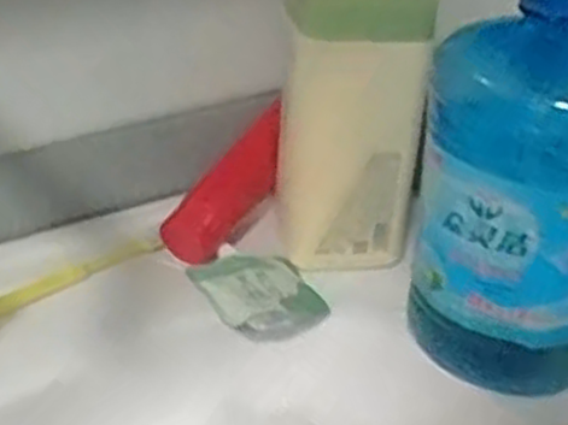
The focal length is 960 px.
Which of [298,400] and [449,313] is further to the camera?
[298,400]

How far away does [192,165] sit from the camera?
66.0cm

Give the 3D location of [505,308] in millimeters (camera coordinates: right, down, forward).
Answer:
(116, 51, 498)

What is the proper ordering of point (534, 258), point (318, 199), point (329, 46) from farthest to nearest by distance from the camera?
point (318, 199) > point (329, 46) > point (534, 258)

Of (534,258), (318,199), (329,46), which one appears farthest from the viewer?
(318,199)

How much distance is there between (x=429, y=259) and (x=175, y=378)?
0.17 meters

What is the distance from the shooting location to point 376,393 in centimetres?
58.1

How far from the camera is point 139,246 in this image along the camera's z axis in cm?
62.2

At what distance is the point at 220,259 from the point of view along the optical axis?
2.041 ft

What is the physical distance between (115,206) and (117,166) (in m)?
0.03

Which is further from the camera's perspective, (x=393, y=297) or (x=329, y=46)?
(x=393, y=297)

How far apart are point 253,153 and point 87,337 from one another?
0.528 ft

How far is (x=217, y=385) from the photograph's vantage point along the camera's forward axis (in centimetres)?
58.5

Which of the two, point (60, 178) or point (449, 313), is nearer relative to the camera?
point (449, 313)

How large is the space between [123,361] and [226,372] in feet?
0.20

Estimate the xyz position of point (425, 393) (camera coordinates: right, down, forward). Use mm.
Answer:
(87, 111, 582)

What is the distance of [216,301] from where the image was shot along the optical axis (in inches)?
22.61

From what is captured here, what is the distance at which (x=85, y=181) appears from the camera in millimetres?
620

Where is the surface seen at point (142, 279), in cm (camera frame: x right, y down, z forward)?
(-8.5, 4.1, 58.0)

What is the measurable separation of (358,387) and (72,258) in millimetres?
194

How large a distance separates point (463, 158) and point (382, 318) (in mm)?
158

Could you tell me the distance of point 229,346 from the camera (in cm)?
58.4

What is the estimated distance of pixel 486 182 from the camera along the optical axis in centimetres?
47.3
